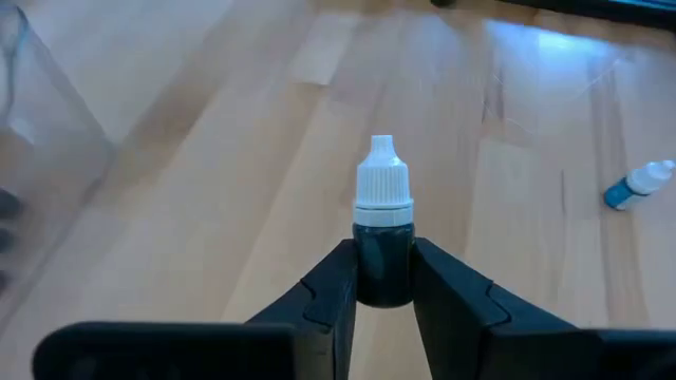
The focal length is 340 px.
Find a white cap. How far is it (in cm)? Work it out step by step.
Location: (383, 201)
Endpoints: (382, 135), (382, 226)
Size in pixels = 226 − 135 = 91 px
Real size ≈ 2.7 cm
Distance from the camera = focal length × real size ÷ size in pixels = 340 × 2.7 ÷ 91 = 10.1 cm
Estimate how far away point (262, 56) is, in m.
0.331
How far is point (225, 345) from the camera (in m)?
0.035
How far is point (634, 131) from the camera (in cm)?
29.1
